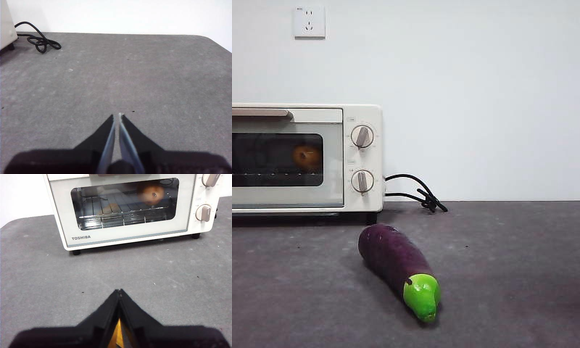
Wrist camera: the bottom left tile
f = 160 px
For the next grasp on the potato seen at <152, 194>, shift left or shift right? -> right
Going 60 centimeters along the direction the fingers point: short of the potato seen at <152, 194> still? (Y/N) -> N.
